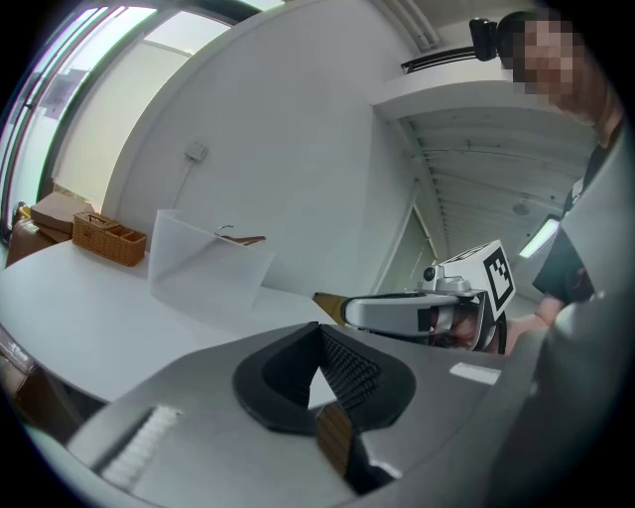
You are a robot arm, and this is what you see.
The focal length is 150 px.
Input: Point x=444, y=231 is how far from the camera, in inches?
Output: Approximately 114 inches
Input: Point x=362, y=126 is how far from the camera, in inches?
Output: Approximately 40 inches
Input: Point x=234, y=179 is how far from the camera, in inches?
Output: Approximately 27 inches
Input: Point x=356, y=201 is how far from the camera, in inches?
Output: Approximately 48 inches
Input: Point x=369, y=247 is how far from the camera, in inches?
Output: Approximately 59 inches
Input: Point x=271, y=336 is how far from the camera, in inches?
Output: Approximately 3 inches
